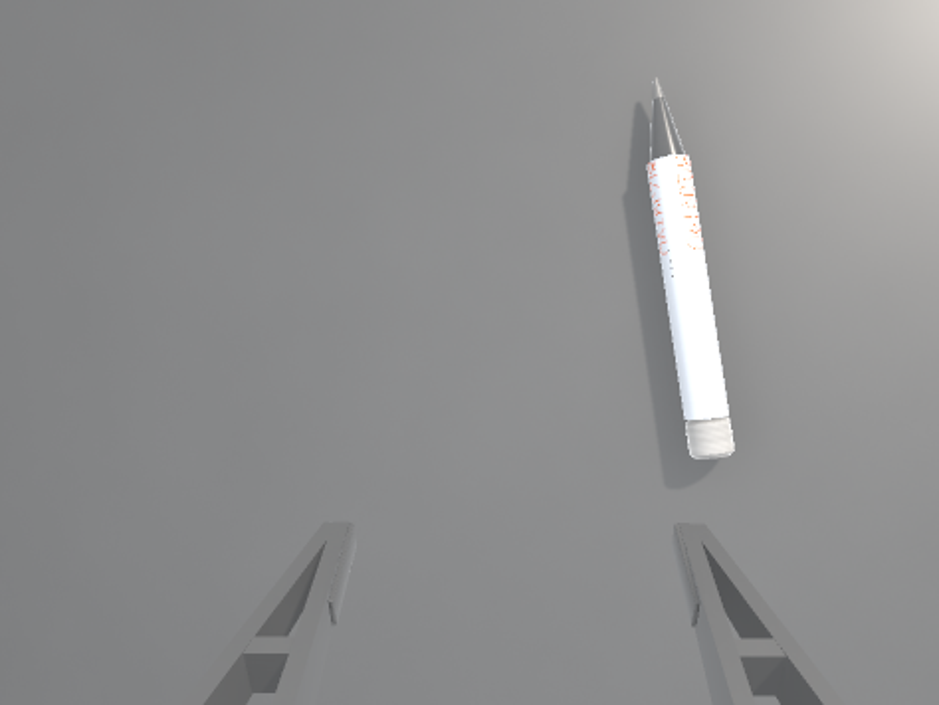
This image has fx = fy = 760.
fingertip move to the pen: Right 1.6 inches, up 0.4 inches and forward 2.7 inches.
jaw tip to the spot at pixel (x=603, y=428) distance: 2.8 inches.
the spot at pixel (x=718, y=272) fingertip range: 3.7 inches.
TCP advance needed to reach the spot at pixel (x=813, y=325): 2.7 inches.
